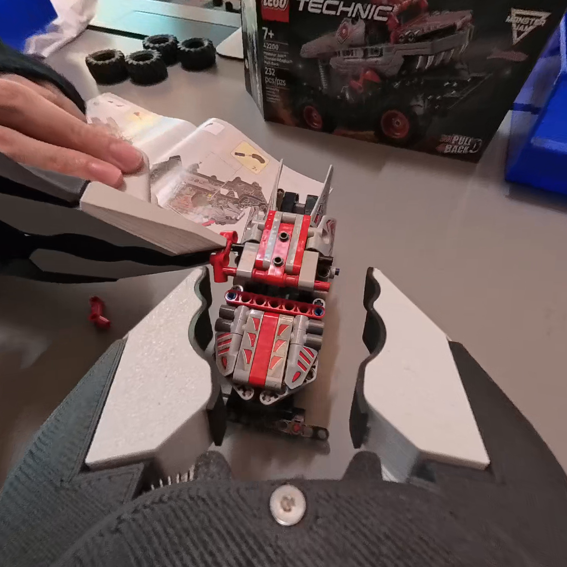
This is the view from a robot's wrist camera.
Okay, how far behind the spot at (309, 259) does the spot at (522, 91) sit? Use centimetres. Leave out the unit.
20.6
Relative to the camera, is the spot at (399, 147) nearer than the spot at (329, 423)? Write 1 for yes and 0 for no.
0
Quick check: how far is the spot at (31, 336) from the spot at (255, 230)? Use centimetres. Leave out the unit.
20.4
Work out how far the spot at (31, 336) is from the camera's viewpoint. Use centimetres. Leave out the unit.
23.6
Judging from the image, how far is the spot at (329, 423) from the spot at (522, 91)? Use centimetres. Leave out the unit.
44.6
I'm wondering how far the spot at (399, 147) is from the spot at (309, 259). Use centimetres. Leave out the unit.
27.8
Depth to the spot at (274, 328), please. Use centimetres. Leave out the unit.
15.6
